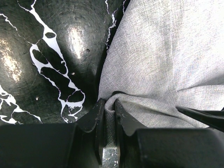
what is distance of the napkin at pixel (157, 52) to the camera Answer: ~14.9cm
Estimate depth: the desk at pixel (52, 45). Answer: ~11.3cm
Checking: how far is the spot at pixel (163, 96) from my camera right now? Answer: ~18.1cm
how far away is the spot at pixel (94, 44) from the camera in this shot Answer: ~12.7cm
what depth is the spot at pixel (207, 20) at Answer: ~15.8cm
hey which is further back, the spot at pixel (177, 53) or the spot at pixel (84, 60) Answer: the spot at pixel (177, 53)
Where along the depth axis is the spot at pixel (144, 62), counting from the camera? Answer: ~14.8cm
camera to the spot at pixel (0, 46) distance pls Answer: ~9.9cm
